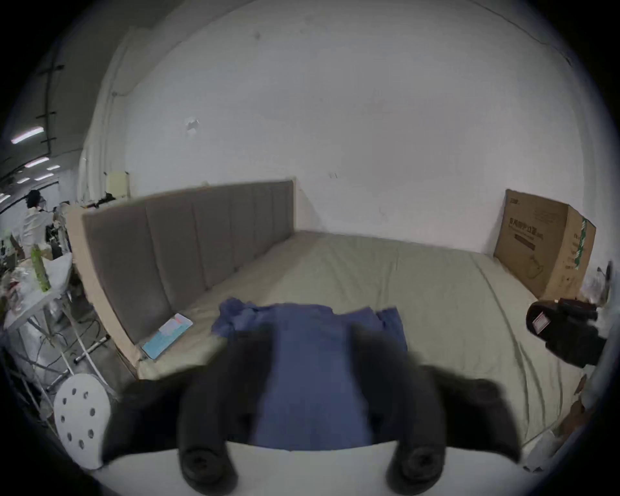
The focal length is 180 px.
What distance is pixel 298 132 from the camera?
1.07 metres

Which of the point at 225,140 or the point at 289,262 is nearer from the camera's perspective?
the point at 289,262

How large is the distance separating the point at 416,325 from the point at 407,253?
1.812 ft

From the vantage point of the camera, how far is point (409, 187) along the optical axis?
0.99 m

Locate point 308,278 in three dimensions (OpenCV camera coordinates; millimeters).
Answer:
(-5, 109, 665)

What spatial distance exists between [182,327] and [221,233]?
346mm

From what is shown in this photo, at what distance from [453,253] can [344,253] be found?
71.7 centimetres

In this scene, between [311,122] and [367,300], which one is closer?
[367,300]

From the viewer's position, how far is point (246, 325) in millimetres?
380

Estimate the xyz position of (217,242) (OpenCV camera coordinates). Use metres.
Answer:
(-0.323, -0.024, 0.591)

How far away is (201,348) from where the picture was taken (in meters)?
0.34

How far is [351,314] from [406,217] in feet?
2.88

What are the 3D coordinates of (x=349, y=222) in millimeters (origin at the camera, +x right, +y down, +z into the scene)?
(261, -178, 1186)

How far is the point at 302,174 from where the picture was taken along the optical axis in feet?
3.84

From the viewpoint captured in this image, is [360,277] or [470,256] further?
[470,256]

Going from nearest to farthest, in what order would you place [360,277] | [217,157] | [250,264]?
[360,277]
[250,264]
[217,157]

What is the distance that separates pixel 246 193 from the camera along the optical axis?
2.336 feet

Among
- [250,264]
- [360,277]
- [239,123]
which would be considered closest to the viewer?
[360,277]

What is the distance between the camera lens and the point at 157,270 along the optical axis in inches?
14.48

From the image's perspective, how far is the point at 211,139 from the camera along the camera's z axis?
4.141 ft

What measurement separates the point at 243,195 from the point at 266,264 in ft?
0.99

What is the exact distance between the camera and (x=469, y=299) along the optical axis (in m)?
0.49

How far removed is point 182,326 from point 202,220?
32.3cm
